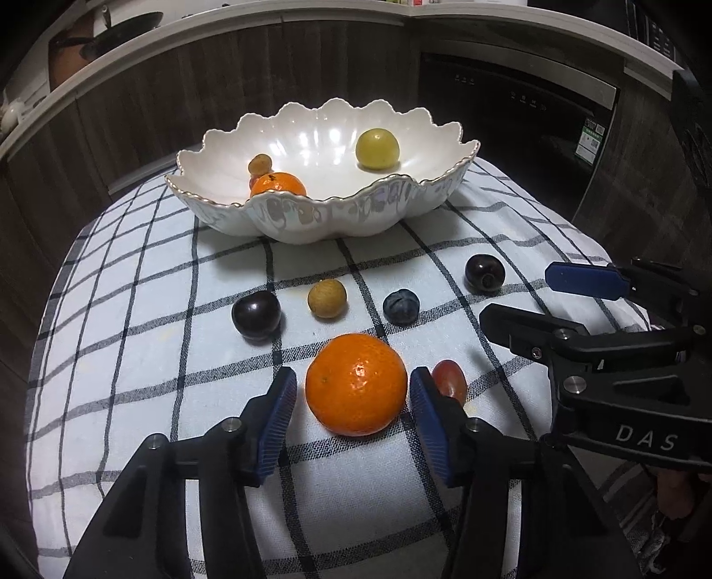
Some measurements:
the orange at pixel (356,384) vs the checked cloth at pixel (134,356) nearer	the orange
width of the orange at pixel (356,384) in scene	42 mm
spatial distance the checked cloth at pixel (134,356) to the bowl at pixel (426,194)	225 mm
